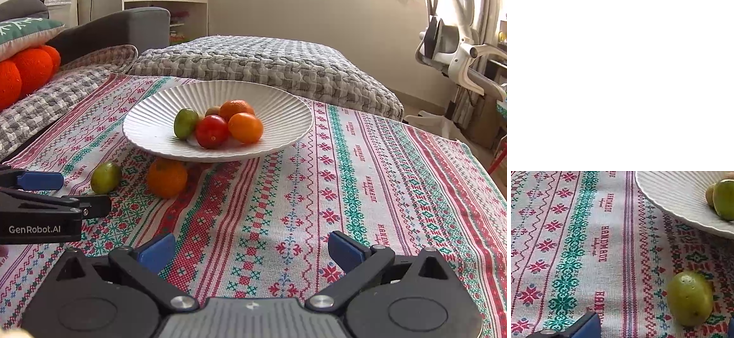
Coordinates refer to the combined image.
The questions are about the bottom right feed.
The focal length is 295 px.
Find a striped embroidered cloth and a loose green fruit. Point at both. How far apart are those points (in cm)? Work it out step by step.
Striped embroidered cloth: pixel (535, 237), depth ≈ 23.4 cm
Loose green fruit: pixel (688, 303), depth ≈ 16.0 cm
Difference across the image ≈ 13.0 cm
Depth difference = 23.4 - 16.0 = 7.4 cm
Straight-line distance = √(difference across the image² + depth difference²) = √(13.0² + 7.4²) = 15.0 cm
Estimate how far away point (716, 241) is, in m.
0.23
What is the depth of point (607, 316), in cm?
17.4
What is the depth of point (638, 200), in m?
0.29
